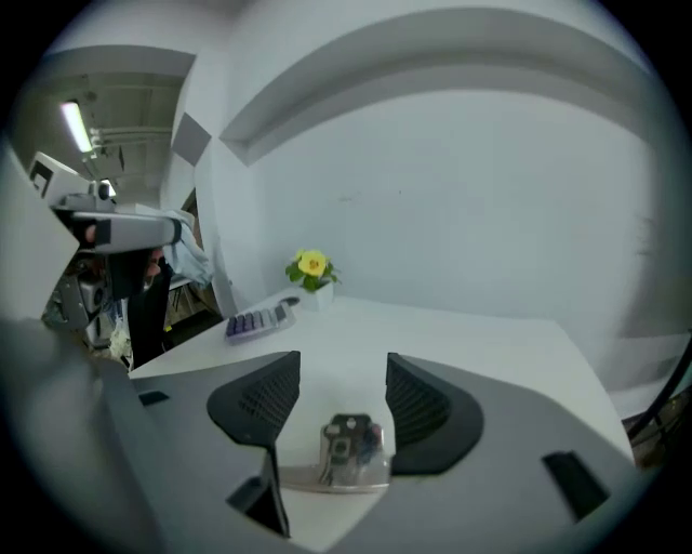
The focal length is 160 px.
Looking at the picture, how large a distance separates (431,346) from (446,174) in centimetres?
41.0

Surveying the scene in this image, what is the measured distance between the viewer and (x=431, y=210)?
15.54 inches

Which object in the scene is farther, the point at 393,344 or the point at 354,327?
the point at 354,327

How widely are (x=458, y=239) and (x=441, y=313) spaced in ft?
0.660

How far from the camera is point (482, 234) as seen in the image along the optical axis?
0.346m

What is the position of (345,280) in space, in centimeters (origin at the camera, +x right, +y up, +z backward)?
(-0.6, -2.6, -60.1)

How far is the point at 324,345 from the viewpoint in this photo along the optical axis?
11.43 inches

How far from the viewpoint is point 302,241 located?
2.137ft

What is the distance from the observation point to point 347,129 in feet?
1.380

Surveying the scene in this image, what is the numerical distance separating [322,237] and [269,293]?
534mm

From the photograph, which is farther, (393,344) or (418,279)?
(418,279)

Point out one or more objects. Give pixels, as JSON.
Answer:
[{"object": "metal clip", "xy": [348, 448]}]

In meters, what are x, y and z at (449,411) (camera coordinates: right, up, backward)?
(0.035, -0.047, -0.040)

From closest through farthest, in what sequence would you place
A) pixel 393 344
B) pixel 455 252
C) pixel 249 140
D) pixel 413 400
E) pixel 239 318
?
1. pixel 413 400
2. pixel 393 344
3. pixel 239 318
4. pixel 455 252
5. pixel 249 140

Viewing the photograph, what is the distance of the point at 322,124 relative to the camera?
1.478ft

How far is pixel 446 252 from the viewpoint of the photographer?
1.341 ft

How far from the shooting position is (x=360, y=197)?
48.0 cm

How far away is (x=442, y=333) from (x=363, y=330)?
16.2cm
